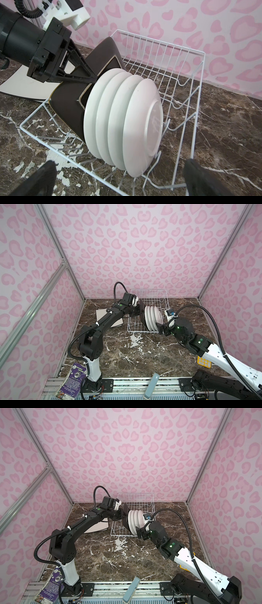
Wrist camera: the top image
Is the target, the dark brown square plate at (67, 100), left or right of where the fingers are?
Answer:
left
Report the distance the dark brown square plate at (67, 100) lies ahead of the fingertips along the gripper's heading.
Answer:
approximately 124 millimeters
